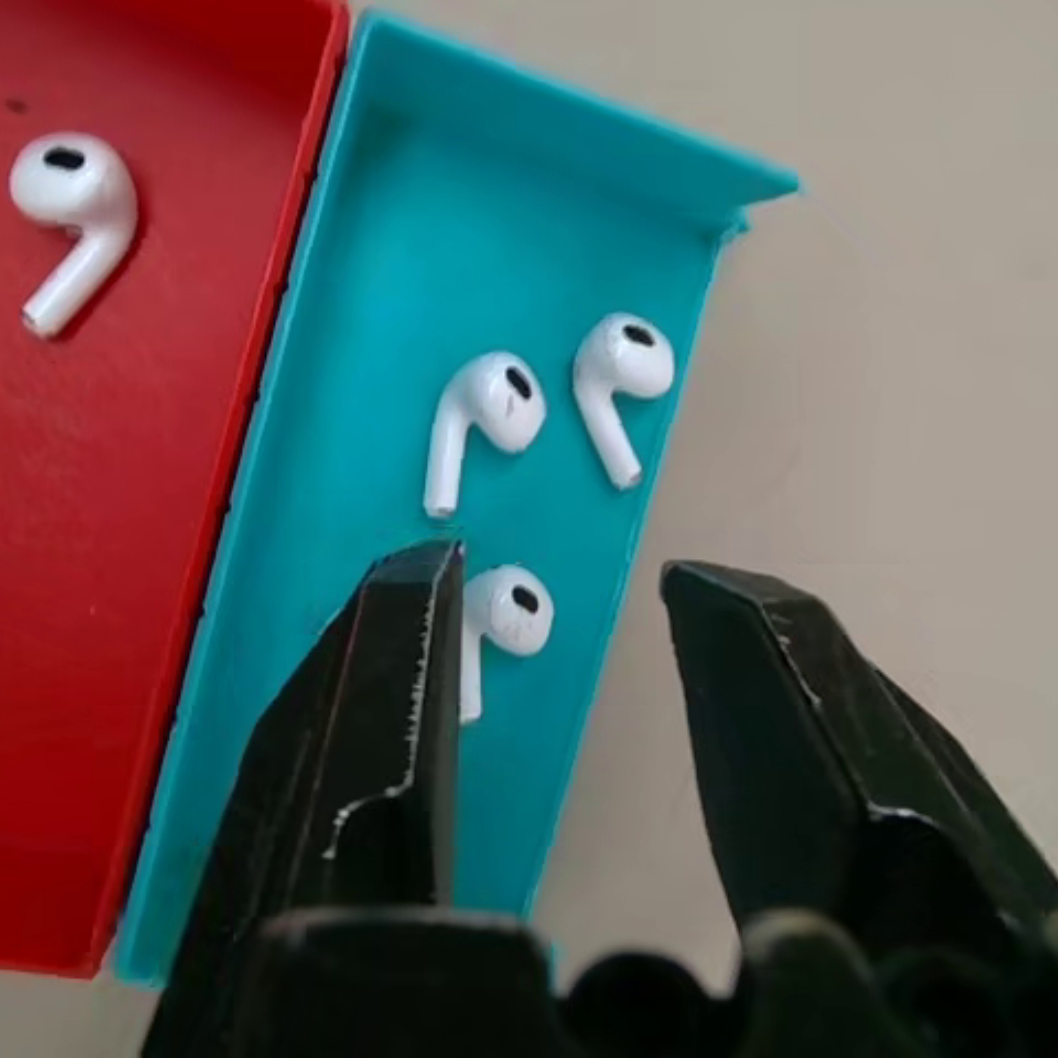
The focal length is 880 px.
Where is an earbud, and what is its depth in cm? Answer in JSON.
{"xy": [71, 181], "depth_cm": 14.0}
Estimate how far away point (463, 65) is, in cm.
13.6
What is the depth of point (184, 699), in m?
0.131
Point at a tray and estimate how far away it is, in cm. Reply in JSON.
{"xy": [494, 166], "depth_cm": 16.4}
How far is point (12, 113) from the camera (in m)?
0.145
